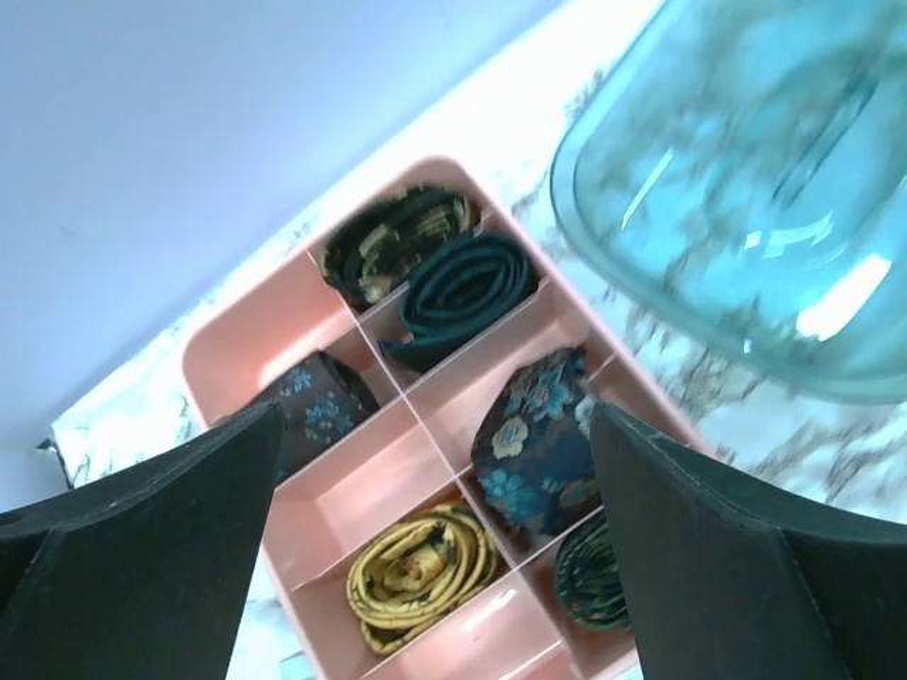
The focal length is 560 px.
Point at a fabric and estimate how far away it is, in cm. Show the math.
Pixel: (468, 286)
Endpoints: (380, 348), (520, 248)
Apparent size = √((520 − 380)² + (348 − 248)²) = 172 px
True size ≈ 10.8 cm
Distance from the camera = focal length × true size / apparent size = 560 × 10.8 / 172 = 35.2 cm
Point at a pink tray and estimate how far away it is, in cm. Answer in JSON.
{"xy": [404, 461], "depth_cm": 39.0}
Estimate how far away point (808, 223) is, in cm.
37.1
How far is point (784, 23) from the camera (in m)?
0.413
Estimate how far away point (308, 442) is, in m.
0.342
